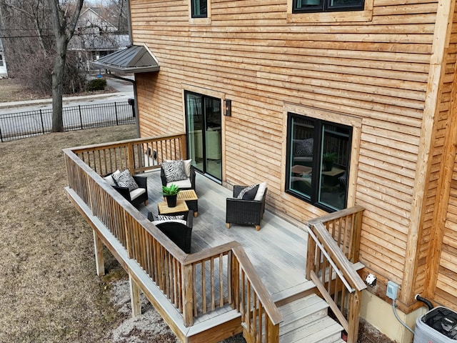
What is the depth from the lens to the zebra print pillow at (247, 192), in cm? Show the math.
Opposite edges: (236, 197), (258, 184)
True size across the view ~ 43.7 cm
Apparent size = sqrt((258 - 236)**2 + (197 - 184)**2) = 26 px
Focal length ~ 430 px
Depth = focal length * true size / apparent size = 430 * 43.7 / 26 = 722.7 cm
